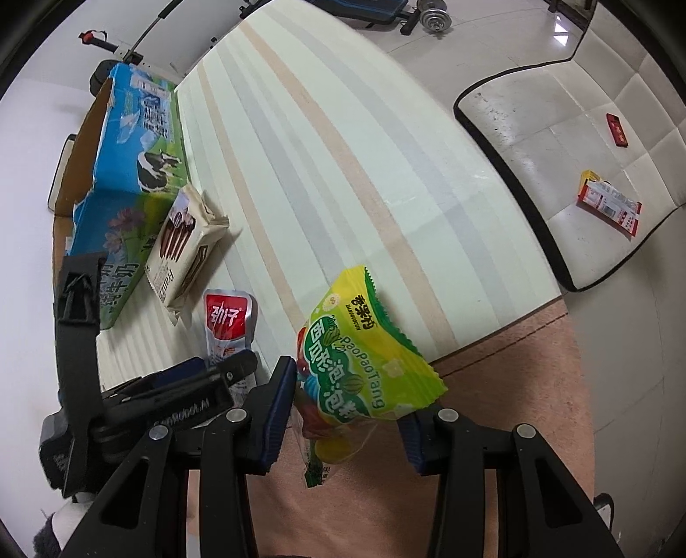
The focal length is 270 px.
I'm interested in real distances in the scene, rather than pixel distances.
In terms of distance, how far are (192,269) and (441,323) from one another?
0.675 ft

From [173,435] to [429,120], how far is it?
0.21 meters

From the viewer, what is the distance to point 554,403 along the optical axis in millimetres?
125

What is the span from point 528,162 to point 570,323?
0.41 meters

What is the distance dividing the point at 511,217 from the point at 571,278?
380 millimetres

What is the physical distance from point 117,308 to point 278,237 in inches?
13.34

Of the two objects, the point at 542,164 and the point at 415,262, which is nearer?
the point at 415,262

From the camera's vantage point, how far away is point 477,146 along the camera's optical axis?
147 millimetres

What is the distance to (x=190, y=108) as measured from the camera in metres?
0.26

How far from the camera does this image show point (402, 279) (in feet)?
0.55

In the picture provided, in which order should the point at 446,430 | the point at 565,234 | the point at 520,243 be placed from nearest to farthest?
the point at 446,430, the point at 520,243, the point at 565,234

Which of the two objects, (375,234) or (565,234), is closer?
(375,234)

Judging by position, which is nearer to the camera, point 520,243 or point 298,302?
point 520,243

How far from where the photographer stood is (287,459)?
0.20 metres

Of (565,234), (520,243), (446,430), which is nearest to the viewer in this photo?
(446,430)

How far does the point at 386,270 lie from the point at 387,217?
3.4cm

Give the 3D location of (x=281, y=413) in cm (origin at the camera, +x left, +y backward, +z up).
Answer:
(2.0, -7.7, -4.3)

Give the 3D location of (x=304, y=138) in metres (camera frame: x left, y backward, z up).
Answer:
(0.030, -0.195, 0.112)

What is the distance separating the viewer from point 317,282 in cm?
19.0

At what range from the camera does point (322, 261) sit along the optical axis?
18.8 cm

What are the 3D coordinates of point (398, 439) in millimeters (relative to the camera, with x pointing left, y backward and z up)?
(-41, -167, -115)

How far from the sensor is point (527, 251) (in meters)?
0.14

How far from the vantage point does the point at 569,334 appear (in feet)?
0.41
